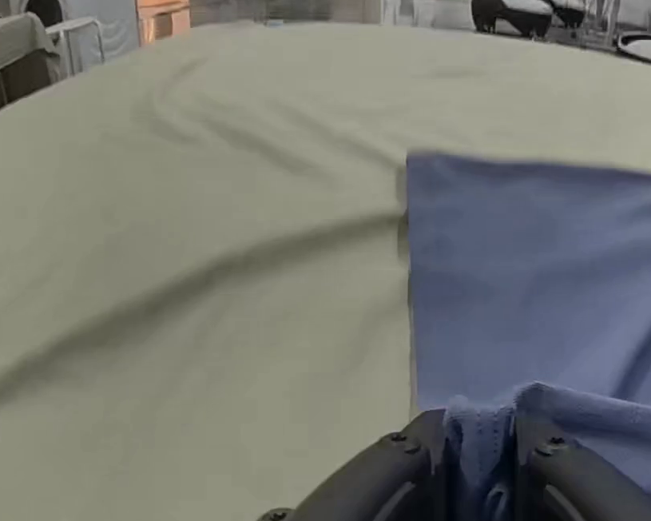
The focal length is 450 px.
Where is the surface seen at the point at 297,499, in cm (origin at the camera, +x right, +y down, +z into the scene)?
(-1.7, 9.4, 16.9)

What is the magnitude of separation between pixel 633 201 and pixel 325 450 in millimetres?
289

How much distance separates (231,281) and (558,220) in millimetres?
221

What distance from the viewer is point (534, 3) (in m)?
3.15

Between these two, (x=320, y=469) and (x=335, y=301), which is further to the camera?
(x=335, y=301)

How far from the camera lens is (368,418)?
0.20 metres

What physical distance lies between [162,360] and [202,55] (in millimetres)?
735

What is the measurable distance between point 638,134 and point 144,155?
1.817 ft

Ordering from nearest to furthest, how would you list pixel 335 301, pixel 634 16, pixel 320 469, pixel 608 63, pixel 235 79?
1. pixel 320 469
2. pixel 335 301
3. pixel 235 79
4. pixel 608 63
5. pixel 634 16

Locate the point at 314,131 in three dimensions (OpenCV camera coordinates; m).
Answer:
(-0.015, -0.129, 0.454)

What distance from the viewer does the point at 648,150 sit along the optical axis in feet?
1.30

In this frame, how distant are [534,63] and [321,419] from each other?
0.78 m

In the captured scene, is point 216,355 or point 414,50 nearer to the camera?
point 216,355

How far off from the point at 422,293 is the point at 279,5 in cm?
604.0

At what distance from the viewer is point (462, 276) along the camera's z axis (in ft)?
0.83

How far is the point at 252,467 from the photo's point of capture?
18.2cm

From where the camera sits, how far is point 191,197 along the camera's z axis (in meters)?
0.36

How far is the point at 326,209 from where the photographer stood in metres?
0.33

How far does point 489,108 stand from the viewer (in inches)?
19.70

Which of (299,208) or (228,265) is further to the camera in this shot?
(299,208)

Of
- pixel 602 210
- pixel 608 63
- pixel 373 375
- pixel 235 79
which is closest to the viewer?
pixel 373 375

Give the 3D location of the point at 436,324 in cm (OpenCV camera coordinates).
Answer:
(5.6, 3.4, 22.9)

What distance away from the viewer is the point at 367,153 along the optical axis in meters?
0.41
